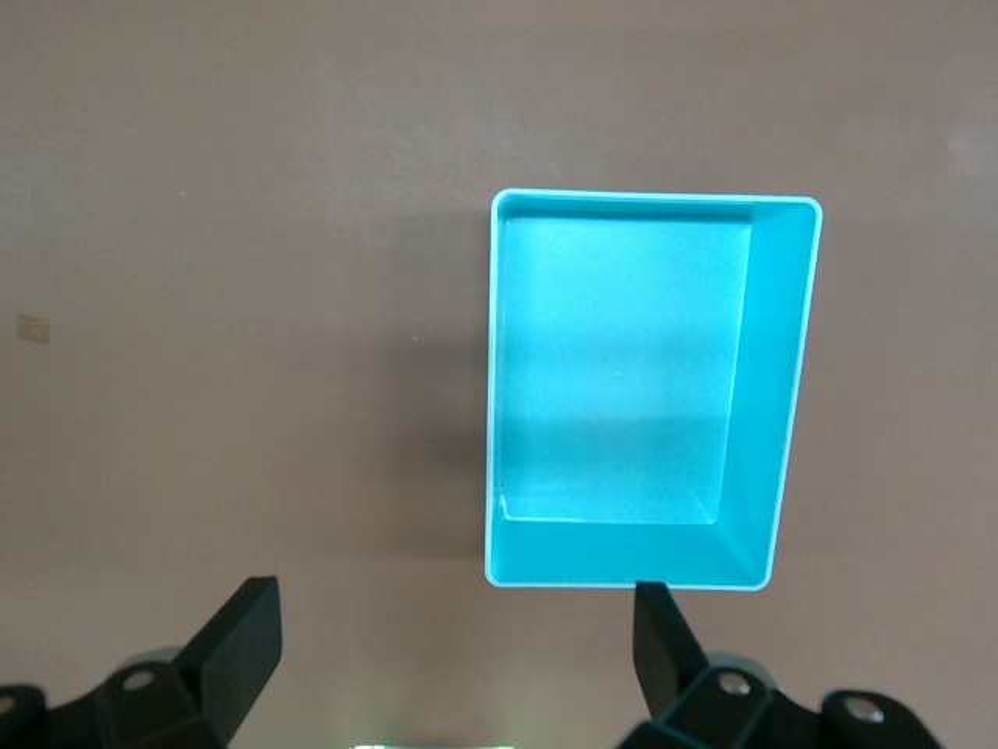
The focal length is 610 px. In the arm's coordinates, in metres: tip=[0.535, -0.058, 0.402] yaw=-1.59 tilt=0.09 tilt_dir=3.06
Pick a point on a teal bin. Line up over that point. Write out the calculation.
Teal bin: at (780, 392)
Spot straight below the gripper: (486, 374)
Offset right in the image ≈ 0.234 m
Offset up in the image ≈ -0.020 m
Image right, in the arm's axes = (cos(yaw), sin(yaw)) = (cos(-1.59), sin(-1.59)) = (-0.019, -1.000)
Image up, in the arm's axes = (-sin(yaw), cos(yaw)) = (1.000, -0.019)
Move = offset right · image right + offset up · image up = 0.234 · (-0.019, -1.000) + (-0.020) · (1.000, -0.019) = (-0.024, -0.234) m
Goal = tip + move = (0.535, -0.058) + (-0.024, -0.234) = (0.511, -0.292) m
Distance to move = √((-0.024)² + (-0.234)²) = 0.235 m
Lined up already (within 0.02 m)? 0.235 ≥ 0.02, so no
